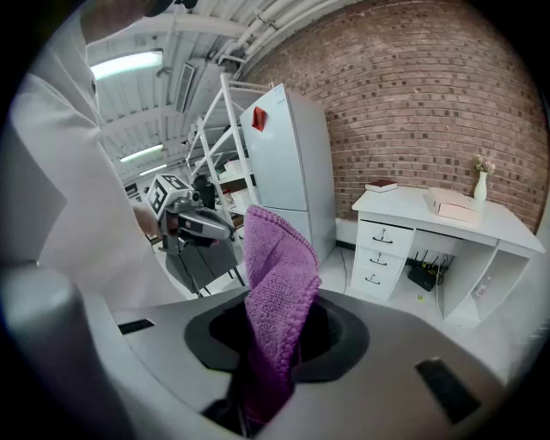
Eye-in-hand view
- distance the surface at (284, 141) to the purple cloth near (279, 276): 927 millimetres
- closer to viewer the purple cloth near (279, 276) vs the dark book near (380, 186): The purple cloth
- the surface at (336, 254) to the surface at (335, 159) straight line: 1060 millimetres
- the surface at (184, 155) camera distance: 3982 millimetres
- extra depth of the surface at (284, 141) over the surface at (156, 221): 586 millimetres
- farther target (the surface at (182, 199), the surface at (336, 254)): The surface at (336, 254)
